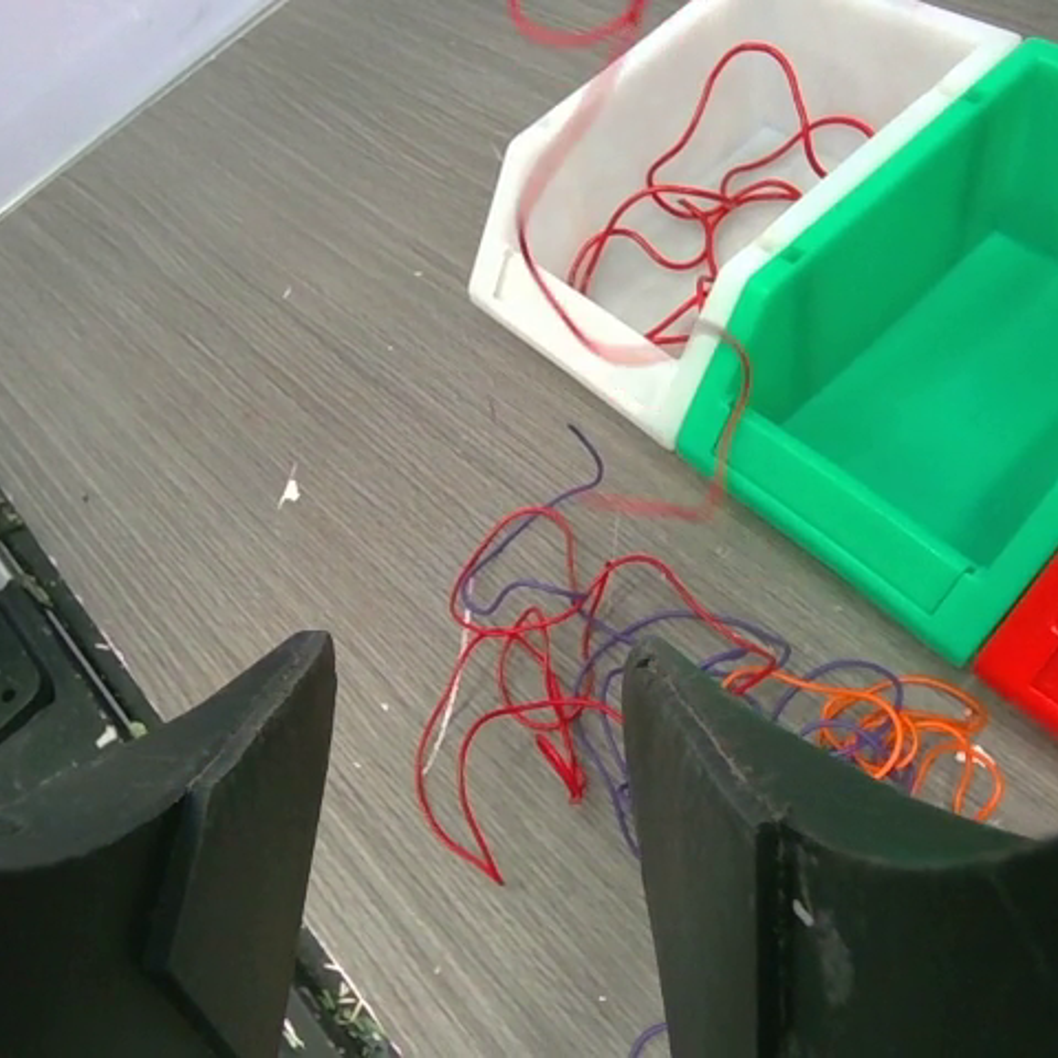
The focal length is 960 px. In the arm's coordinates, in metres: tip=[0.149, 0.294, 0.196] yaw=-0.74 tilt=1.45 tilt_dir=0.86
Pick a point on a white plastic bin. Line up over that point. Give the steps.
White plastic bin: at (889, 56)
Spot straight below the gripper: (633, 900)
Offset right in the image ~ 0.133 m
Offset up in the image ~ 0.287 m
Image right, in the arm's axes = (cos(yaw), sin(yaw)) = (cos(-0.74), sin(-0.74)) = (0.738, -0.674)
Image up, in the arm's axes = (-sin(yaw), cos(yaw)) = (0.674, 0.738)
Move = offset right * image right + offset up * image up = 0.133 * (0.738, -0.674) + 0.287 * (0.674, 0.738) = (0.292, 0.122) m
Goal = tip + move = (0.149, 0.294) + (0.292, 0.122) = (0.441, 0.416) m
Length of the move = sqrt(0.292**2 + 0.122**2) = 0.316 m
Already lined up (within 0.02 m)? 0.316 >= 0.02, so no
